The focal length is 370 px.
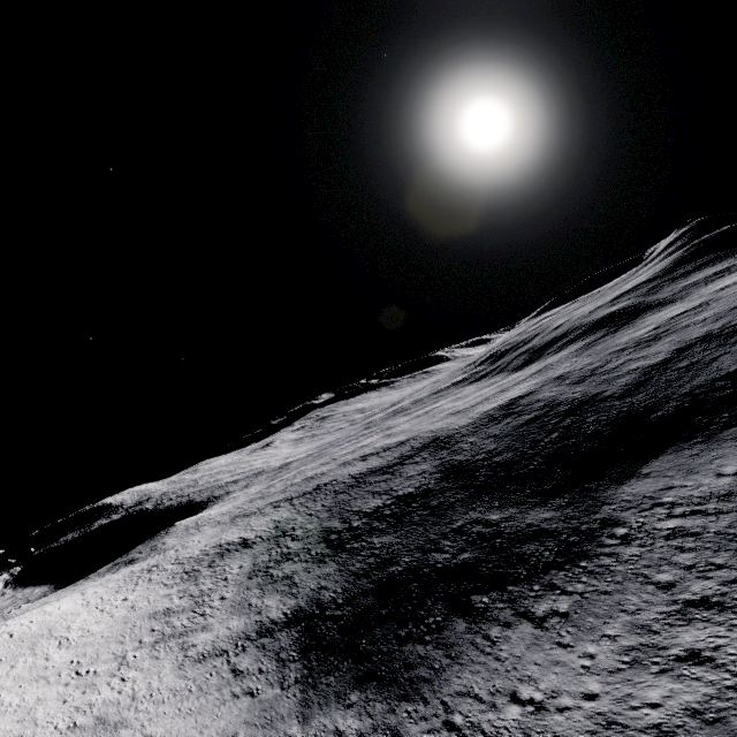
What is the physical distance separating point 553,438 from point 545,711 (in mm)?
35183

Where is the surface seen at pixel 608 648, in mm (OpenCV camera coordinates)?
(14141, 16515, 21703)

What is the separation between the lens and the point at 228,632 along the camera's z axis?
4309 cm

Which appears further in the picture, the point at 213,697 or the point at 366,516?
the point at 366,516

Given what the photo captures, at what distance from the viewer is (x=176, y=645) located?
142 feet

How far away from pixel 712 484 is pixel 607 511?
797 cm

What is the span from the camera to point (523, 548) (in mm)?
34969

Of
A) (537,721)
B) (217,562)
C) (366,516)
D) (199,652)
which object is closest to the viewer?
(537,721)

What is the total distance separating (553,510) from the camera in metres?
37.7

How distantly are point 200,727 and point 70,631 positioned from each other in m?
32.7

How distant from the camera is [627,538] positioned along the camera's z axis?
94.8ft

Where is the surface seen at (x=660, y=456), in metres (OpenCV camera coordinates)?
(28.05, 8.46, 35.41)

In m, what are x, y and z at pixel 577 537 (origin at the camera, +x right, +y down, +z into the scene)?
(18.34, 14.81, 32.34)

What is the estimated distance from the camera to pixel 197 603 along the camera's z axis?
51.5m

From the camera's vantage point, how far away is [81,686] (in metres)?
39.1

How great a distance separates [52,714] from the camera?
117 ft

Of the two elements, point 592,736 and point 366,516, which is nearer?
point 592,736

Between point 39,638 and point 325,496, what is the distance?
45.3 m

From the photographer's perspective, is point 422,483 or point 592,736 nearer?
point 592,736

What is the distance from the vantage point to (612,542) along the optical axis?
29438 millimetres

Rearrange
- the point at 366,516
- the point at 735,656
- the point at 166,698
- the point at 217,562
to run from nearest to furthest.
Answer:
the point at 735,656 < the point at 166,698 < the point at 366,516 < the point at 217,562

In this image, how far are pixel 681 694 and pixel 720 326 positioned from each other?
5333cm

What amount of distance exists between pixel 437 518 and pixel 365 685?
21172mm
